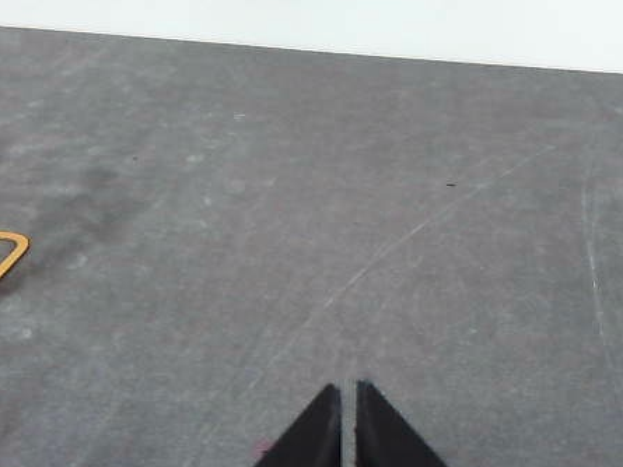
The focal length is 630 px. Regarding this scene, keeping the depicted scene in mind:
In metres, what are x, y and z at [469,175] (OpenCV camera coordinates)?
(0.118, -0.043, 0.465)

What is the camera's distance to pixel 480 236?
1.289 ft

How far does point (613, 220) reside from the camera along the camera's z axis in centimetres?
41.7

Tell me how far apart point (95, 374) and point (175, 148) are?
9.12 inches

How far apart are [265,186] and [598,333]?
0.231 meters

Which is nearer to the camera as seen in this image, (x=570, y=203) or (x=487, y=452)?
(x=487, y=452)

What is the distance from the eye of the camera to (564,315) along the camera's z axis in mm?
330

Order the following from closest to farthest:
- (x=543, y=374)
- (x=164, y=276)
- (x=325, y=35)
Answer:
1. (x=543, y=374)
2. (x=164, y=276)
3. (x=325, y=35)

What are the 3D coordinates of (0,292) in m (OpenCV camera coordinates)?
(-0.157, 0.030, 0.330)

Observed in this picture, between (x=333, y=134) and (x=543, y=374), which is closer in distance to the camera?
(x=543, y=374)

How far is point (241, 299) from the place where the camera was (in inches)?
13.05

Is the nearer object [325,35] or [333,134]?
[333,134]

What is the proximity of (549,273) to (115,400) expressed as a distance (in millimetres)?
244

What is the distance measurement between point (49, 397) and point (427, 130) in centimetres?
36.7

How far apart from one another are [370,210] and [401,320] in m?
0.111

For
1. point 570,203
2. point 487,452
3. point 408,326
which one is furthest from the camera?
point 570,203

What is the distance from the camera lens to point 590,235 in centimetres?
40.0

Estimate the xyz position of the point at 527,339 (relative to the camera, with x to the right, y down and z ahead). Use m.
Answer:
(0.109, 0.053, 0.313)

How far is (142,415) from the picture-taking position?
0.869 feet

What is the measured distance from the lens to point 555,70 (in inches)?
26.78

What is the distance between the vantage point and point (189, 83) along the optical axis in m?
0.595

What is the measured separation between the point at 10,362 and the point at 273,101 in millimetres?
345

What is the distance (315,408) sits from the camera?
10.8 cm
